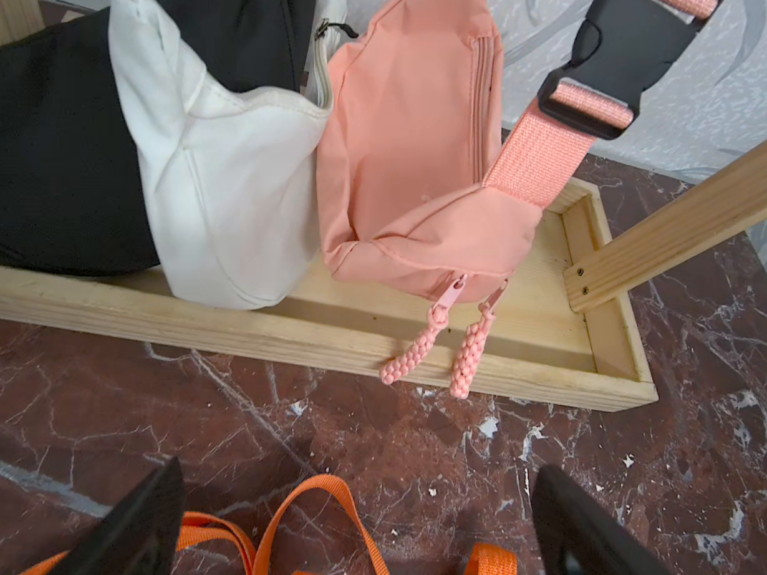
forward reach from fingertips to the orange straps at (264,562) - 3 in
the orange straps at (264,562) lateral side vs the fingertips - left
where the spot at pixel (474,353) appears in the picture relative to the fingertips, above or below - above
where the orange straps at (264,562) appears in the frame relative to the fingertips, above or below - below
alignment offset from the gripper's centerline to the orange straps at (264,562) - 2 in left, then 8 in down
